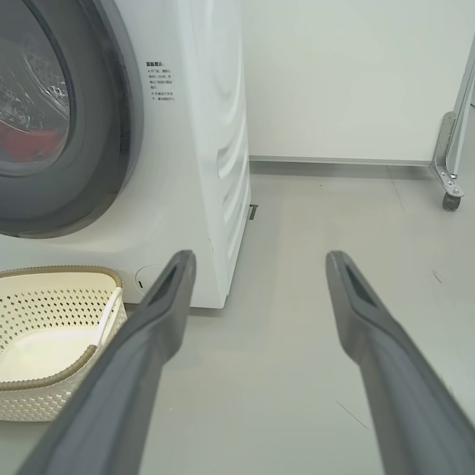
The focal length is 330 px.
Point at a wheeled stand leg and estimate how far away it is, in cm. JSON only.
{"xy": [454, 194], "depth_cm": 88.6}
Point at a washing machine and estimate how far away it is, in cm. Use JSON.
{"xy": [40, 100], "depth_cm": 50.1}
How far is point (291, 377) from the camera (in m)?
0.551
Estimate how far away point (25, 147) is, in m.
0.537
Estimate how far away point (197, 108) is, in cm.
43.2
